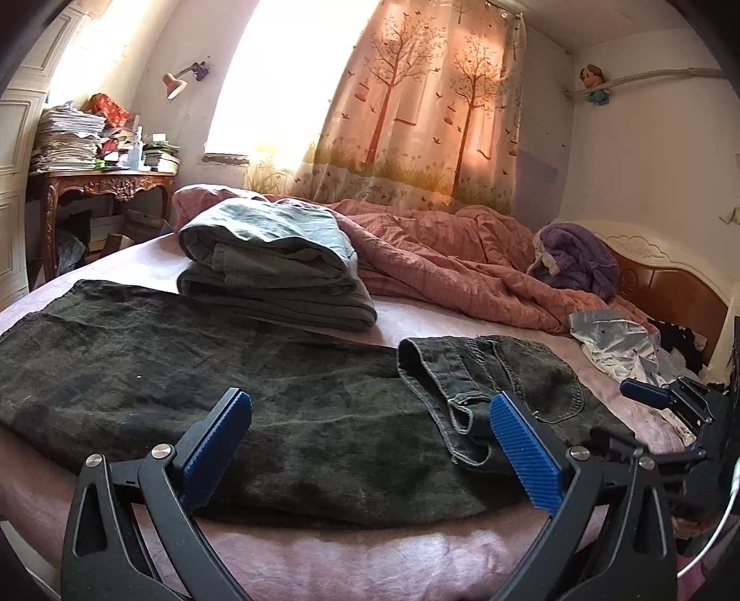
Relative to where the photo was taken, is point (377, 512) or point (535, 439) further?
point (377, 512)

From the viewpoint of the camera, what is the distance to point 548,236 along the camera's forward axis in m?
0.882

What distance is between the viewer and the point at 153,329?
0.765ft

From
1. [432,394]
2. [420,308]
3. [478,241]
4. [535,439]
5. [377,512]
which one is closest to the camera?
[535,439]

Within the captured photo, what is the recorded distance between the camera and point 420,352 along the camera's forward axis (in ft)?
0.939

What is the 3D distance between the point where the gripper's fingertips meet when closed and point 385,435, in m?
0.090

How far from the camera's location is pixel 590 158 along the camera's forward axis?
50.15 inches

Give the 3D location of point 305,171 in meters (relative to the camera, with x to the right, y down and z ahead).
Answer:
(-0.314, -0.681, 1.277)

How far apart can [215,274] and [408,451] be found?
324 mm

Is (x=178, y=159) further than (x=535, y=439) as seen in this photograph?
Yes

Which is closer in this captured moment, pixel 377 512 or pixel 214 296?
pixel 377 512

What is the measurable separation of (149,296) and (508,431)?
14.80 inches

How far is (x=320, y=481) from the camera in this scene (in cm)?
14.5

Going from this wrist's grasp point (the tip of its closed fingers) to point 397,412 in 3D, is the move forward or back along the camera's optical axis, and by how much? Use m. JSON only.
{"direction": "forward", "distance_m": 0.091}

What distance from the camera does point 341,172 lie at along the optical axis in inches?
52.64

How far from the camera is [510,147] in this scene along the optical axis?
4.577 feet

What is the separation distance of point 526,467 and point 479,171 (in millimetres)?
1703

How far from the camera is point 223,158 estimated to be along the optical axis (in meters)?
1.214

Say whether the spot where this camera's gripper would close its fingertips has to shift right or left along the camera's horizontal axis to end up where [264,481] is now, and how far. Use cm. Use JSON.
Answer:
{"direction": "left", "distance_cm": 5.9}

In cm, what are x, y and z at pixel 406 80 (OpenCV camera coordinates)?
(20.8, -125.2, 118.2)

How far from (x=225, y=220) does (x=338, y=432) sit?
1.168ft

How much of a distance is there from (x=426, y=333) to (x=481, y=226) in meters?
0.739

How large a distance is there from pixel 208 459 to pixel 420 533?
14.6cm

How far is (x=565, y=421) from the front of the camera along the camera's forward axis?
0.766 ft

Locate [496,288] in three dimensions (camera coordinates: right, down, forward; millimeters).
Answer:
(330, -53, 684)

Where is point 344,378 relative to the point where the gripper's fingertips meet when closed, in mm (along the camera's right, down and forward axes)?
(-23, 32, 135)

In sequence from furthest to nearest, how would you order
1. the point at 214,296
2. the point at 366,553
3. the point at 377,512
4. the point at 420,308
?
the point at 420,308 > the point at 214,296 > the point at 377,512 > the point at 366,553
